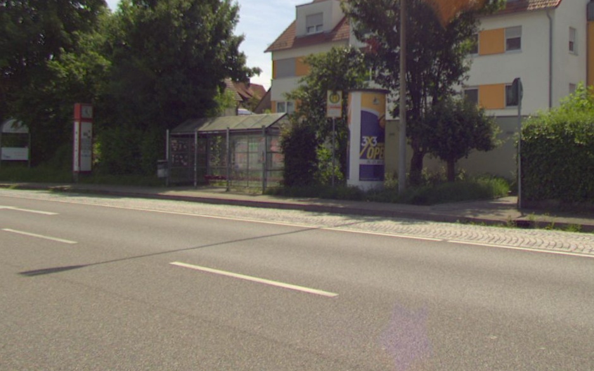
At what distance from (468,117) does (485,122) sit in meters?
0.85

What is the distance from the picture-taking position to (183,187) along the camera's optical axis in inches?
1066

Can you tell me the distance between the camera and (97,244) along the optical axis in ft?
36.3

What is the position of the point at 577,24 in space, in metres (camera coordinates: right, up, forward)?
(14.50, 8.04, 30.95)

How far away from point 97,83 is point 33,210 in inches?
424

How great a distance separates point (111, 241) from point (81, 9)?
2832 cm

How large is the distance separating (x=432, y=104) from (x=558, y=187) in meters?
6.80

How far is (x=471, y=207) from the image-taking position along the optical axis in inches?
629

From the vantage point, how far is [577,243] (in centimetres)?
960

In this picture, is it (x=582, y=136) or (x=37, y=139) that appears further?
(x=37, y=139)

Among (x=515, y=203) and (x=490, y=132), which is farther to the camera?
(x=490, y=132)

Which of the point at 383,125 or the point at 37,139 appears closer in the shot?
the point at 383,125

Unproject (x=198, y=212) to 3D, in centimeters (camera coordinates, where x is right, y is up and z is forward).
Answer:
(-255, -66, 1702)

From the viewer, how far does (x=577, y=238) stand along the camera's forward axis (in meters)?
10.9

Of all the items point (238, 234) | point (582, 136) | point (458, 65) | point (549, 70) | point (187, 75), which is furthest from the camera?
point (549, 70)

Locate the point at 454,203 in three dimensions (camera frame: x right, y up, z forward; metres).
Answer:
(4.16, -0.47, 16.45)

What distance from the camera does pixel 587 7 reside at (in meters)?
31.5

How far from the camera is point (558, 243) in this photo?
31.5 feet

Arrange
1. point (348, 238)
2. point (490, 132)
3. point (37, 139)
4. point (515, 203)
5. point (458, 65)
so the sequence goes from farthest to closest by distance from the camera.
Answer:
point (37, 139) > point (458, 65) > point (490, 132) > point (515, 203) > point (348, 238)

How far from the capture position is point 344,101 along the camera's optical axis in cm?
1992

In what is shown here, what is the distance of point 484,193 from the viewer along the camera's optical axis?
17.2 meters

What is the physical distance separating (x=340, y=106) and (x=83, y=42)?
731 inches

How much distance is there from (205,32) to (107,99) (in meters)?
6.38
